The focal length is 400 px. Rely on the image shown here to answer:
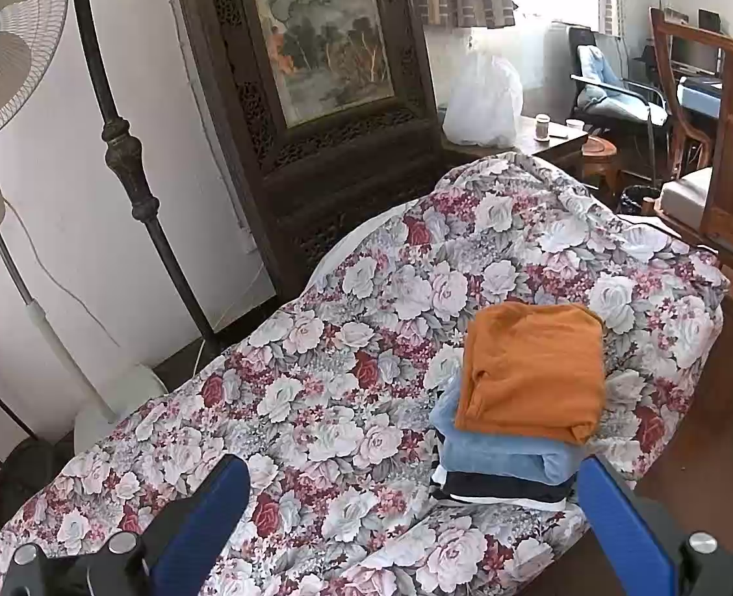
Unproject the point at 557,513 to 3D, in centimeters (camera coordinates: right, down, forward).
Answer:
(24.7, 28.0, 42.3)

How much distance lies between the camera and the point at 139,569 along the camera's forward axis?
2.39 inches

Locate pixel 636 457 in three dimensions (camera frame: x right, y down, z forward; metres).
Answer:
(0.396, 0.227, 0.455)

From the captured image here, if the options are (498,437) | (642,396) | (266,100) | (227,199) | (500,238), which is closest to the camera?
(498,437)

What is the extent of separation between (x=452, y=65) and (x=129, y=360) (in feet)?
5.11

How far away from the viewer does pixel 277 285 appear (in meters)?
1.13

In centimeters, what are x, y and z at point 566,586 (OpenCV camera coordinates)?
(43.9, 64.3, 64.0)

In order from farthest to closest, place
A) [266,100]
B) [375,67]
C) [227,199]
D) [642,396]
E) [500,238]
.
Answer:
[227,199] → [375,67] → [266,100] → [500,238] → [642,396]

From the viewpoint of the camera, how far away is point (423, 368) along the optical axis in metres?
0.74

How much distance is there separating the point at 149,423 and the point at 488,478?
0.70 meters

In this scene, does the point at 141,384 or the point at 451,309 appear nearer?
the point at 451,309

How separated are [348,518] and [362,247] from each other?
0.57 m

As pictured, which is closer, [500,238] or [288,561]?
[288,561]

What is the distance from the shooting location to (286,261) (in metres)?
1.04

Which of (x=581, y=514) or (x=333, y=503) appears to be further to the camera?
(x=333, y=503)

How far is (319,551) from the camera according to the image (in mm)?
505

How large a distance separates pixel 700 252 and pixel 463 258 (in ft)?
1.45

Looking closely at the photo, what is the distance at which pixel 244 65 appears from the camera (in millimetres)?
770

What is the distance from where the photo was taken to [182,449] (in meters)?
0.69

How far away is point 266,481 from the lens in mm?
632

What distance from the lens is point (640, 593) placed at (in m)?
0.05

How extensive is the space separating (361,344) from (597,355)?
49.3cm

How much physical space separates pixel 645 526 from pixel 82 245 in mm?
1200
